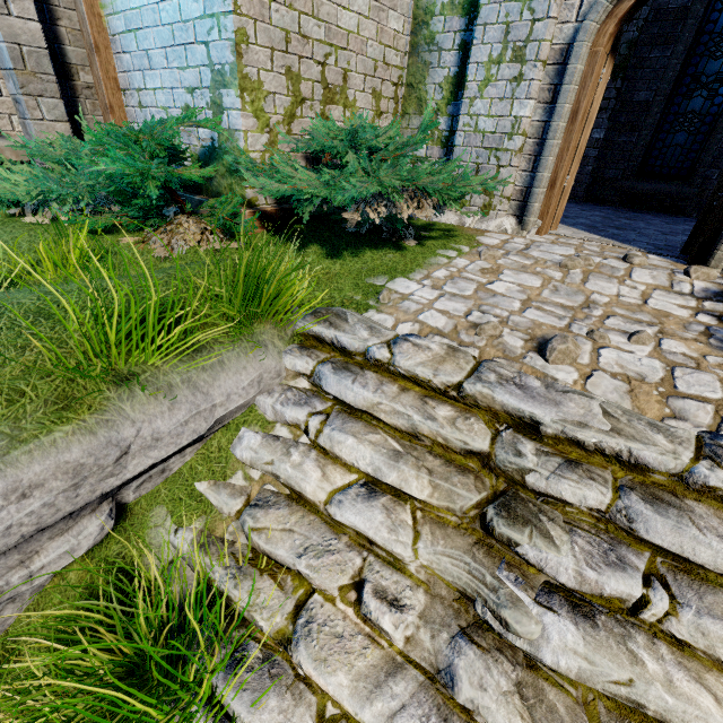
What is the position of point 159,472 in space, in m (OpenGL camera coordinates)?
(-1.41, -0.78, -2.52)

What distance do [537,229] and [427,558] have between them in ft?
15.7

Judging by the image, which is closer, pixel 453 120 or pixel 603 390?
pixel 603 390

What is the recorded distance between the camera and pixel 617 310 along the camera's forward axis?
3.39m

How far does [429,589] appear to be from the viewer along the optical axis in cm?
208

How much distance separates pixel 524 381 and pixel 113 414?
8.51ft

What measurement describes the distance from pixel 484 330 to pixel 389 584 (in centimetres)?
197

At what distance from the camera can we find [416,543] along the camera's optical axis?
2131 mm

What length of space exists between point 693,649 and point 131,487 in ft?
10.5

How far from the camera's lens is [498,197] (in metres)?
5.12

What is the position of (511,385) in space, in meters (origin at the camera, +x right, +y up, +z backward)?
(1.04, -0.17, -2.50)

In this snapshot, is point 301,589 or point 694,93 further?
point 694,93

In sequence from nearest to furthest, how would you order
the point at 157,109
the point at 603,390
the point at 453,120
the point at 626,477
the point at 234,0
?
1. the point at 626,477
2. the point at 603,390
3. the point at 234,0
4. the point at 157,109
5. the point at 453,120

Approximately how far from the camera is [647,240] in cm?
533

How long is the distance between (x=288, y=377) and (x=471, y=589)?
1940 mm

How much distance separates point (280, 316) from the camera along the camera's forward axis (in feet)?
9.91

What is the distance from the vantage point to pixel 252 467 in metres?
2.62

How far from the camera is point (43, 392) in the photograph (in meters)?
1.87

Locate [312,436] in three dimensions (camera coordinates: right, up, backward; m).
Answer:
(-0.37, -0.56, -2.70)

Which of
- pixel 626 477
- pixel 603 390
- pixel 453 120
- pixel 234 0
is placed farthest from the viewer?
pixel 453 120

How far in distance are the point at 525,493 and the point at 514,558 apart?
39 centimetres

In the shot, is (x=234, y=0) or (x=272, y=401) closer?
(x=272, y=401)

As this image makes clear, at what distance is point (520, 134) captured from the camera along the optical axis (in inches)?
185
